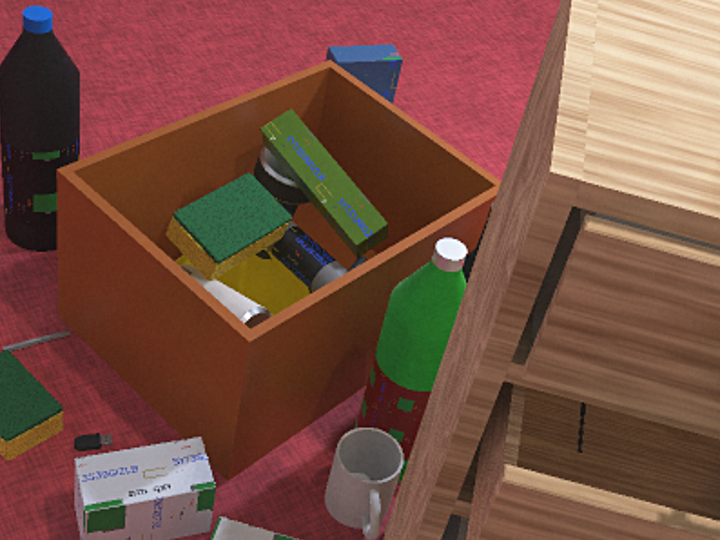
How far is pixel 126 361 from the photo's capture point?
4.042ft

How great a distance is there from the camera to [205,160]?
1.31 metres

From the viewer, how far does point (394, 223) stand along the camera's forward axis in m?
1.42

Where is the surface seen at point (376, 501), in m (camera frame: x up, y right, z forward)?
(-0.231, 0.017, 1.107)

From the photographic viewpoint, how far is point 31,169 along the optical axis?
128.7cm

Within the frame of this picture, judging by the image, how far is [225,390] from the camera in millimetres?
1101

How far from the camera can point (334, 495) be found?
1.15 meters

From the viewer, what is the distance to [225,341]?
1061 mm

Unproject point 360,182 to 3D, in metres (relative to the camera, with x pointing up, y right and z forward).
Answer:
(0.115, 0.000, 1.438)

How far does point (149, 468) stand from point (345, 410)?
269 millimetres

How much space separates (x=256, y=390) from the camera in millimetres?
1102

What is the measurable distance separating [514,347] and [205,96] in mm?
1148

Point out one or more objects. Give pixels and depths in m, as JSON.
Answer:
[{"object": "box", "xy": [325, 183], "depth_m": 1.259}, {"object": "bottle", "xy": [414, 347], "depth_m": 1.069}]

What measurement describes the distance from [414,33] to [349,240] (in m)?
0.77
